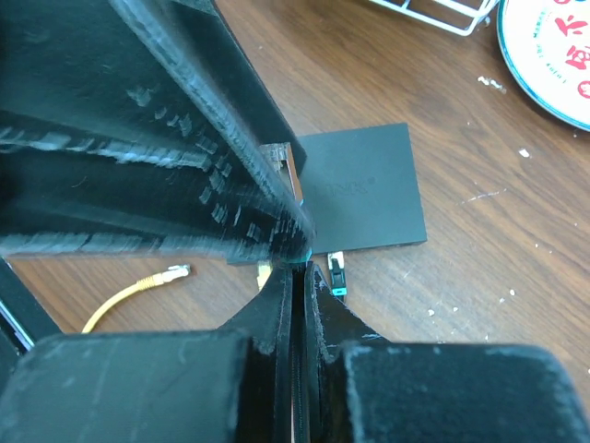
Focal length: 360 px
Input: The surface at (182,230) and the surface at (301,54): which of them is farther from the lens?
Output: The surface at (301,54)
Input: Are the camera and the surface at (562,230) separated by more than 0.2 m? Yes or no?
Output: Yes
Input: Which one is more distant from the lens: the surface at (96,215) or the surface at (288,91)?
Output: The surface at (288,91)
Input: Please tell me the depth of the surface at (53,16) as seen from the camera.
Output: 0.060 m
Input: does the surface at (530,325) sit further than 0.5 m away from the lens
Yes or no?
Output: No
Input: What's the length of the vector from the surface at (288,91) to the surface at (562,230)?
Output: 0.265 m
